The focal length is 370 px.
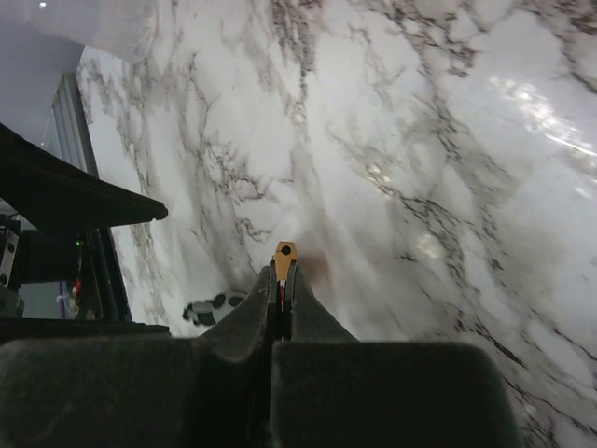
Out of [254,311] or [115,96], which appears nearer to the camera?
[254,311]

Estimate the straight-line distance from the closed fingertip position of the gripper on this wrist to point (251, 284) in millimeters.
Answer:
94

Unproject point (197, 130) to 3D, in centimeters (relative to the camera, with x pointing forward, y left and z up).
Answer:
(28.7, 8.2, 7.5)

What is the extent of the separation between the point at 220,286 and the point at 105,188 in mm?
100

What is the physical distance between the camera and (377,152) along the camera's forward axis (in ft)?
0.577

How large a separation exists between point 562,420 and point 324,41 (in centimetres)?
20.0

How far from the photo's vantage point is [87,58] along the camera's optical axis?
480mm

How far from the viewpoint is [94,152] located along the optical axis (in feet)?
1.482

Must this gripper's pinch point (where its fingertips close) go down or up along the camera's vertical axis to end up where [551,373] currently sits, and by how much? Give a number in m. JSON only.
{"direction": "down", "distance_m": 0.032}

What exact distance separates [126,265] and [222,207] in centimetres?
17.7

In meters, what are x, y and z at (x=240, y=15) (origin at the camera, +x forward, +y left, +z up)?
(0.253, 0.042, 0.147)

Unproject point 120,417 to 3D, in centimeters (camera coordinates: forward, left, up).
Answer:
(3.0, 1.5, -1.6)

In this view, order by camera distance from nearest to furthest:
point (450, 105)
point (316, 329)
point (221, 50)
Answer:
point (316, 329) → point (450, 105) → point (221, 50)

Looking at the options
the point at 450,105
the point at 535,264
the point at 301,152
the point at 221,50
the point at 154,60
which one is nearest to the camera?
the point at 535,264

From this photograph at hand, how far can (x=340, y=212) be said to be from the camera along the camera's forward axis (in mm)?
190

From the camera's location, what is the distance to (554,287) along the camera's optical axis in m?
0.126

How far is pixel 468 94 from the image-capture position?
147 millimetres

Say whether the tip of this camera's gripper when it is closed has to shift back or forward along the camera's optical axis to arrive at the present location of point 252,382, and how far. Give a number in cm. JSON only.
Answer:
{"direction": "back", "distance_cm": 9.7}

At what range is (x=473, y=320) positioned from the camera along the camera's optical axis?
14.4 centimetres

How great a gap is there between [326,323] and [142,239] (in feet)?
1.011

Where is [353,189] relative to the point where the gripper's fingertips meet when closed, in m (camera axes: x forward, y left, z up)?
(0.036, -0.032, 0.038)

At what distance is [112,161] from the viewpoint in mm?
409

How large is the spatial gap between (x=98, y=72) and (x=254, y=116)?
0.328 meters

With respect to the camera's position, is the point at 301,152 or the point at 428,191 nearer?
the point at 428,191

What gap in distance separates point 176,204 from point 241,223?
0.090 meters

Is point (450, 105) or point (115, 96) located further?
point (115, 96)

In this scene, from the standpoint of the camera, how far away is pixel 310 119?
0.206m
